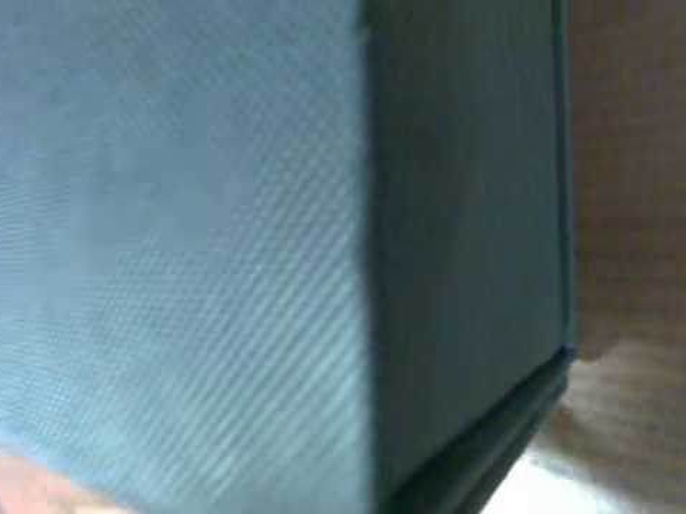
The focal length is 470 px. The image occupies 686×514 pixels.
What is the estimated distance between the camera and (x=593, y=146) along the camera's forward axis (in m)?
0.097

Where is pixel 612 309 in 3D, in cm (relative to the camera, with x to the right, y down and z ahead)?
(5.5, 1.1, 9.4)

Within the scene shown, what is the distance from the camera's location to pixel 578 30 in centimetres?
9.9

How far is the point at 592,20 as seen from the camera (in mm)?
97

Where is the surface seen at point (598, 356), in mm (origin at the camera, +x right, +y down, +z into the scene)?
(53, 21, 96)

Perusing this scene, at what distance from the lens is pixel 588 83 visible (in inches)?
3.84

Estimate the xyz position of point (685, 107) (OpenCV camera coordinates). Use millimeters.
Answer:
(66, -29, 88)

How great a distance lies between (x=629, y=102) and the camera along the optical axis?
0.306 ft

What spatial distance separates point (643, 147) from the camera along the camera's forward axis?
9.2 centimetres

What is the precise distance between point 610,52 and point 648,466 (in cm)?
8.4

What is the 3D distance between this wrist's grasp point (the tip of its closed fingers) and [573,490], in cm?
5.2

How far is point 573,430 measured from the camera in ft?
0.321

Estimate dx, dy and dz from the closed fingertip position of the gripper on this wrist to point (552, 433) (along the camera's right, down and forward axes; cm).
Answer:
(4.6, 0.4, 0.5)

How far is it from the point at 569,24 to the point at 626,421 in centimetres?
8.4

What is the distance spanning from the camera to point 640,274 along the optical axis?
0.301 ft

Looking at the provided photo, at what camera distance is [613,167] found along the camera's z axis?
9.5 cm

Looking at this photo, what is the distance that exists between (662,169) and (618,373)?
41 mm

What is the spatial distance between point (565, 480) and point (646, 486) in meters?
0.015
